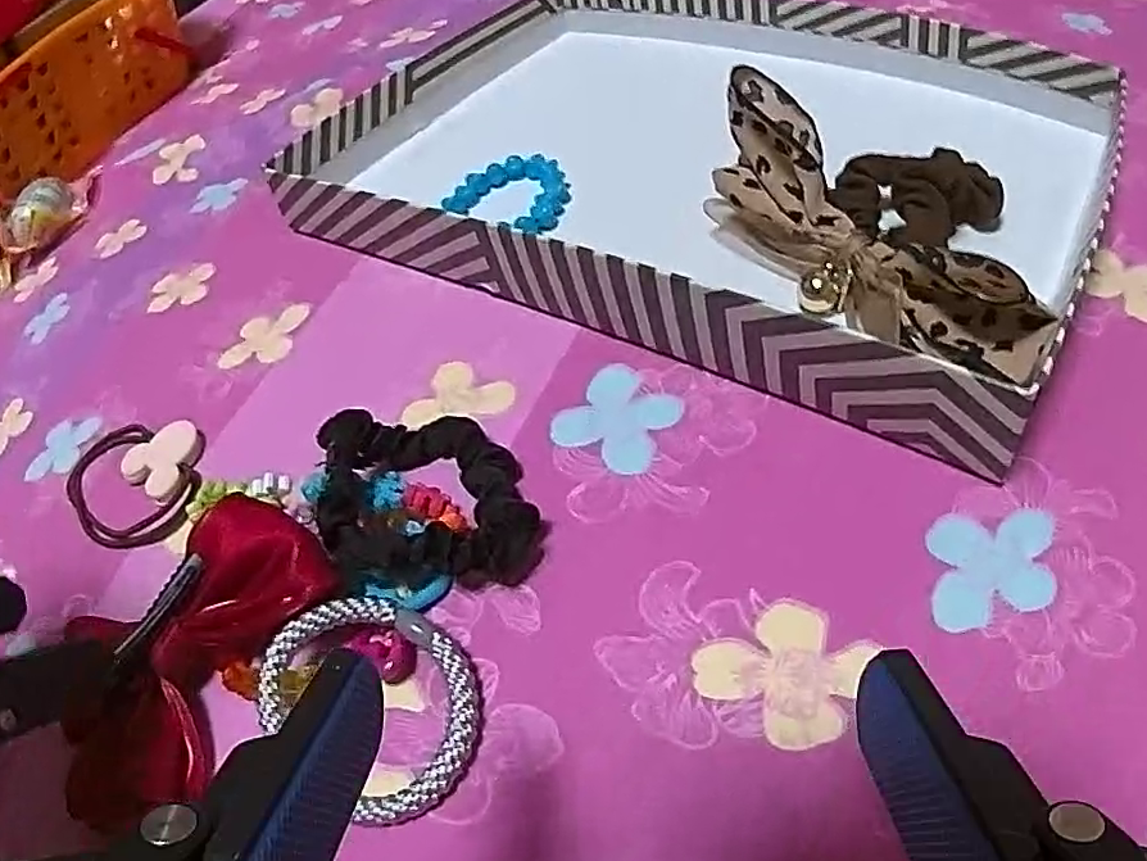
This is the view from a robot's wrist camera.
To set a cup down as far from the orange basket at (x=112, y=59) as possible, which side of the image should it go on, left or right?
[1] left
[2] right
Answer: 2
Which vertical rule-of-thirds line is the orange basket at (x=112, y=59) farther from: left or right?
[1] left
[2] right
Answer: 2
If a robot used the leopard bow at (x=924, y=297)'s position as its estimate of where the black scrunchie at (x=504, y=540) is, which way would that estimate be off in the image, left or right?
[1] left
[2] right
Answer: 2
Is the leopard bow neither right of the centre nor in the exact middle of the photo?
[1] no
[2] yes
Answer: 1
